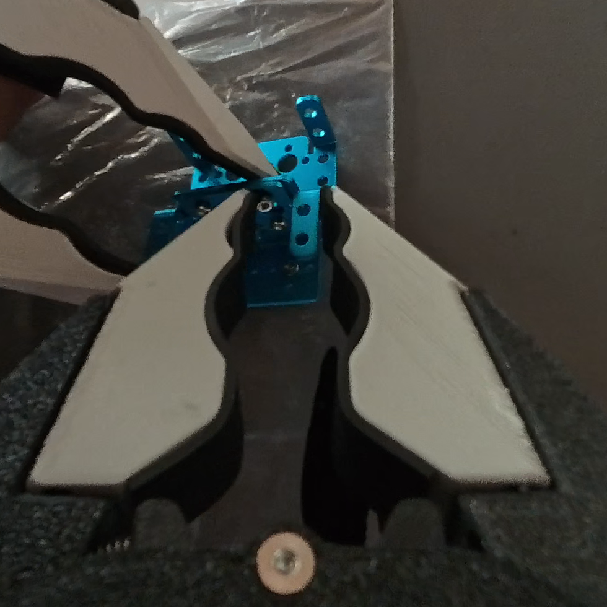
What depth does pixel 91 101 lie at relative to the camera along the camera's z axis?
20.8cm

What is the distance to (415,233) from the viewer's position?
0.17 meters

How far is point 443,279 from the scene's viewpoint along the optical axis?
9.9 centimetres

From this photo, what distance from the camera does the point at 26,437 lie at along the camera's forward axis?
70 millimetres

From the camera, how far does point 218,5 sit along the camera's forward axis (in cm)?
19.8

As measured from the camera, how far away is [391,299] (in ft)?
0.31

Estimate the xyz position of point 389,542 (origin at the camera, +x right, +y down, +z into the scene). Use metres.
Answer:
(0.010, 0.026, 0.061)

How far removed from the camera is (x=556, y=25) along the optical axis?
0.17 meters

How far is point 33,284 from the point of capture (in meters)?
0.14

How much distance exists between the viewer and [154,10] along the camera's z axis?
20.4 centimetres
